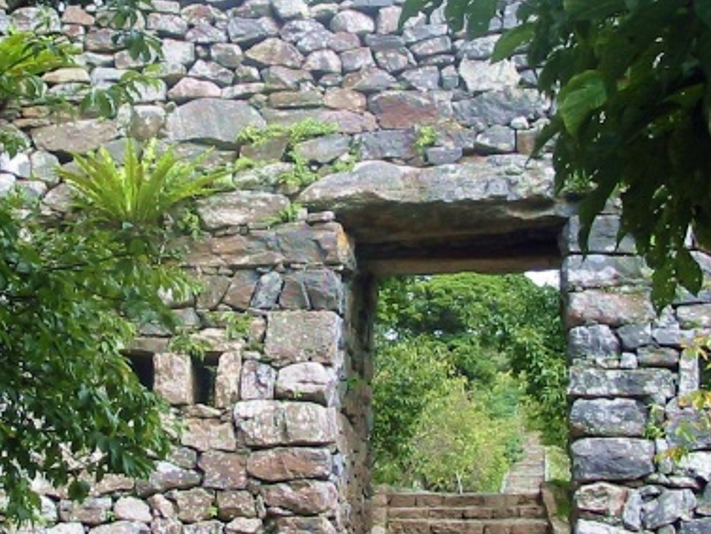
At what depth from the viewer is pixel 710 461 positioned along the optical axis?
6.84m

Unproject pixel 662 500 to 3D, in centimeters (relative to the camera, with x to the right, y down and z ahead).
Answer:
(146, 111, 680)

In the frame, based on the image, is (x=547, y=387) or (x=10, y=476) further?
(x=547, y=387)

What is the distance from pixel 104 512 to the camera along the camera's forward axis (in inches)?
275

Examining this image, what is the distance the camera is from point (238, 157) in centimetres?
763

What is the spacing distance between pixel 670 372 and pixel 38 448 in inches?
145

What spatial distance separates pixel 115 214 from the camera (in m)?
7.22

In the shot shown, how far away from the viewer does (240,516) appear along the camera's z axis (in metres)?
6.97

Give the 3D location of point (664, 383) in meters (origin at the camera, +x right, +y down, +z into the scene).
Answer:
(1.51, 0.57, 6.96)

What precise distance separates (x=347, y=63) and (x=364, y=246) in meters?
1.06

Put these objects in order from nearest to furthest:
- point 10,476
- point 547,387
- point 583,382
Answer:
point 10,476
point 583,382
point 547,387

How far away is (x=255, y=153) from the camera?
7626 mm

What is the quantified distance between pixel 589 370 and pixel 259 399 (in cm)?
166

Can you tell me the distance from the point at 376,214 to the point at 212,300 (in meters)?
0.99

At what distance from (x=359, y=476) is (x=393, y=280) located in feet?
17.9

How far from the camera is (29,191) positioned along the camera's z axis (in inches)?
293

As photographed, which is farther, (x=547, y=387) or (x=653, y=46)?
(x=547, y=387)

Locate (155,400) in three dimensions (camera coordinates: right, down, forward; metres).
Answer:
(-0.71, 0.47, 4.93)

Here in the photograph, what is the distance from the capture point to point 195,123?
7692 mm

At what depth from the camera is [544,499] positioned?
399 inches

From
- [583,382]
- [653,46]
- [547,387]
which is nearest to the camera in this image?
[653,46]

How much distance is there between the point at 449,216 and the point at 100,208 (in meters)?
1.84
